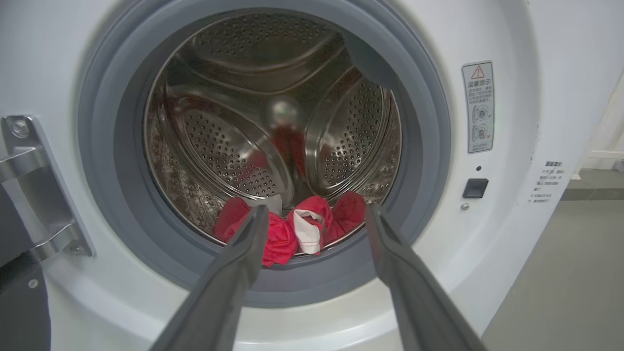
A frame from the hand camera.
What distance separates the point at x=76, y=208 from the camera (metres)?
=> 0.23 m
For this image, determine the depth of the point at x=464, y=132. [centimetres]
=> 23 cm
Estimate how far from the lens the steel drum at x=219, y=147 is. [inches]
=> 24 in
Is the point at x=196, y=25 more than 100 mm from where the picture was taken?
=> yes
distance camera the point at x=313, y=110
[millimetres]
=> 572 mm
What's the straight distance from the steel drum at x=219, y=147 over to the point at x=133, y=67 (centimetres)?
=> 43 cm
